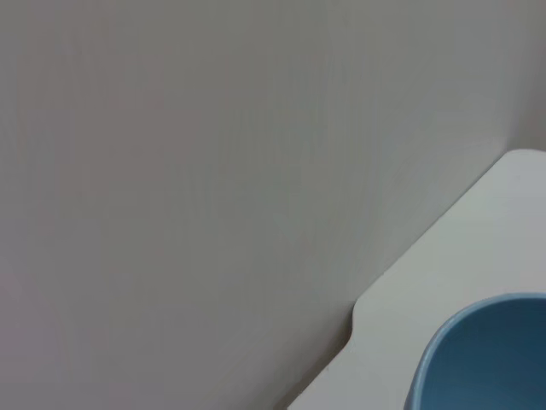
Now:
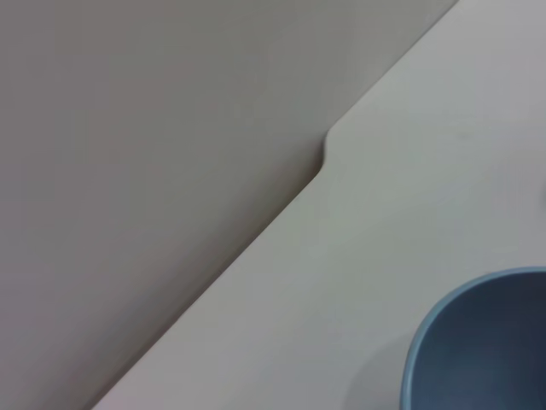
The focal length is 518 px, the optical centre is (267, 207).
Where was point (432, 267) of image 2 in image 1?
out of view
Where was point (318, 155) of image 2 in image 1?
[346, 326]
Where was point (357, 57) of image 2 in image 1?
[381, 240]
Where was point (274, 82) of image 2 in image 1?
[311, 266]
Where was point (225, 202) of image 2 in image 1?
[261, 371]
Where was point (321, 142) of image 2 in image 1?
[350, 311]
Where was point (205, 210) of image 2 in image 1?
[243, 380]
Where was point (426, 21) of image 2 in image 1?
[442, 205]
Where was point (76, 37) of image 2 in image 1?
[166, 249]
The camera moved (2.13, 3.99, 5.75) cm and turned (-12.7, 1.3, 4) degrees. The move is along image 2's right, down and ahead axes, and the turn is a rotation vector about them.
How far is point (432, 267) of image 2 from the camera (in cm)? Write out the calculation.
In image 1: out of view, so can't triangulate
Estimated depth ≈ 32.3 cm
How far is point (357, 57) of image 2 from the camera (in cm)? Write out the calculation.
In image 1: (381, 240)
Lens distortion: small
Corrected for the turn = (381, 240) rotated by (12.7, -1.3, -4) degrees = (368, 117)
Disparity in y = 117 - 57 = 60 px
Pixels from centre = 117 - 207 = -90 px
Depth = (focal length · move down - pixels from centre · move ahead) / disparity = (518 · 3.99 - (-90) · 5.75) / 60 = (2066.82 - (-517.5)) / 60 = 2584.32 / 60 = 43.1 cm
